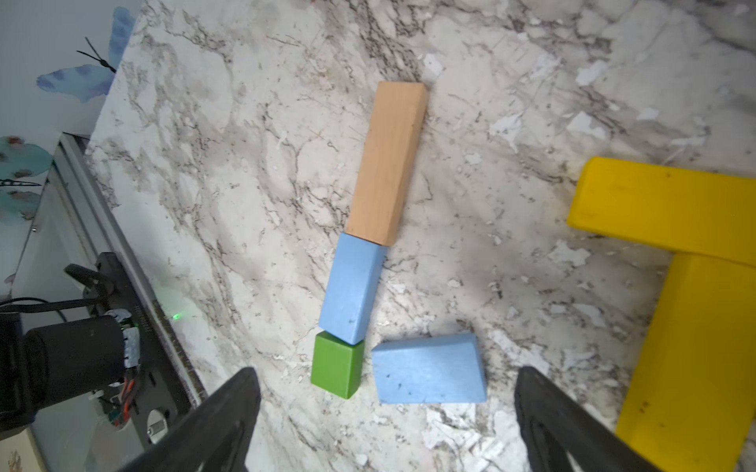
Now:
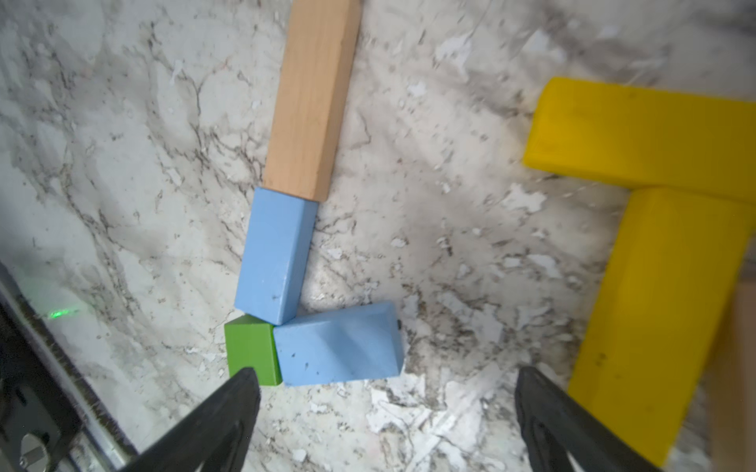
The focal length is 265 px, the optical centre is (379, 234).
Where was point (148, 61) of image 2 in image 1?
[261, 131]
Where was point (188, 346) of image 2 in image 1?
[275, 353]
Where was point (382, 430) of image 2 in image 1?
[435, 447]
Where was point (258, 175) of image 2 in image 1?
[339, 220]
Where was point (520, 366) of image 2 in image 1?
hidden
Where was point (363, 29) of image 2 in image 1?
[429, 110]
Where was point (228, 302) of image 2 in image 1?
[310, 320]
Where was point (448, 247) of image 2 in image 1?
[498, 290]
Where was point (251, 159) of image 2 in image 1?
[334, 208]
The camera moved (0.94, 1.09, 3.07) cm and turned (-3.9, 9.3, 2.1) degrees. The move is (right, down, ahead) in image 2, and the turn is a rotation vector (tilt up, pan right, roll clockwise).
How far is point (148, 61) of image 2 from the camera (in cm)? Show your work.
Match in image 1: (261, 131)
Lens distortion: small, but non-square pixels can throw off triangulation
Estimated depth ≈ 16.5 cm
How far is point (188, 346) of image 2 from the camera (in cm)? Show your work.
Match in image 1: (275, 353)
Lens distortion: small
Without the rotation = (275, 353) rotated by (3.9, -9.3, -2.1) degrees = (230, 345)
Shift in x = 230 − 188 = 42 px
Pixels from centre = 230 − 379 = -149 px
Depth = (focal length × move right − pixels from centre × move ahead) / shift = (265 × 0.94 − (-149) × 3.07) / 42 = (249.1 − (-457.43)) / 42 = 706.53 / 42 = 16.8 cm
